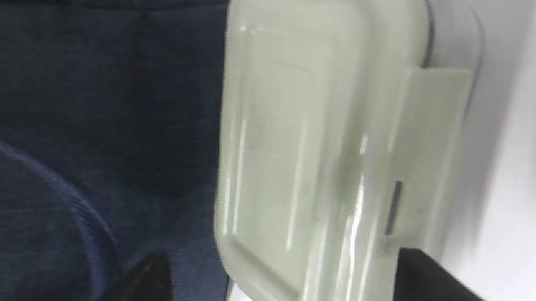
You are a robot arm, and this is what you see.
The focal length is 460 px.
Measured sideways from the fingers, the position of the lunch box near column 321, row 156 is 0.014 m right.
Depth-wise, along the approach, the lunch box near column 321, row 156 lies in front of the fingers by 0.043 m.
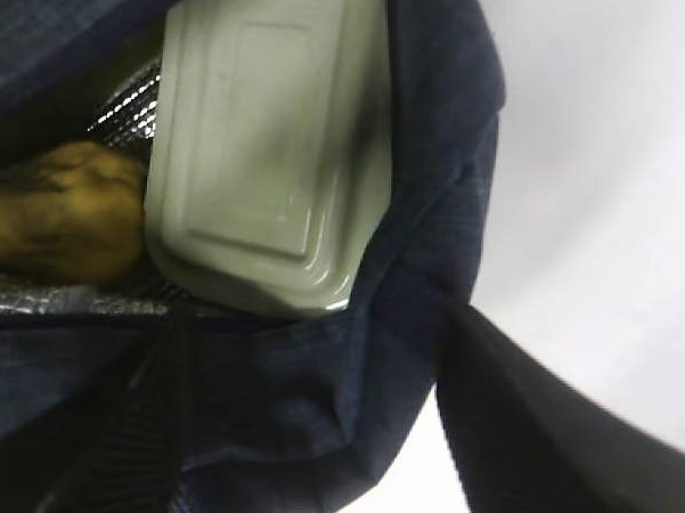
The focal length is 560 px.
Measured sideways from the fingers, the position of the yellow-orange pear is 0.093 m left.
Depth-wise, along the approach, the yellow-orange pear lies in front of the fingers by 0.087 m.
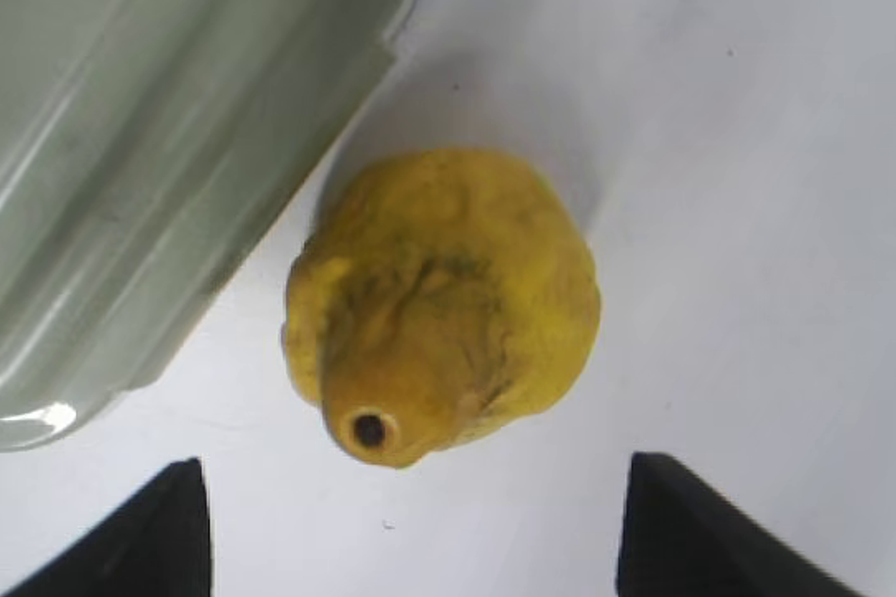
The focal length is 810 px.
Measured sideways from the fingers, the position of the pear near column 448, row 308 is 0.006 m right.
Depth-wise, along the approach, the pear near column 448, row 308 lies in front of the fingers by 0.036 m.
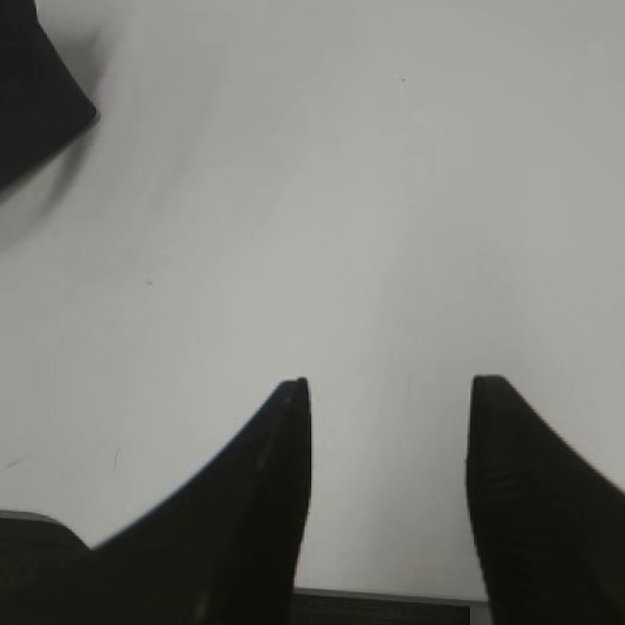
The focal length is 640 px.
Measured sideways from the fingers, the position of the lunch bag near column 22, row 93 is 0.226 m left.
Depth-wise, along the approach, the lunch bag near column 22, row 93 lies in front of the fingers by 0.329 m.
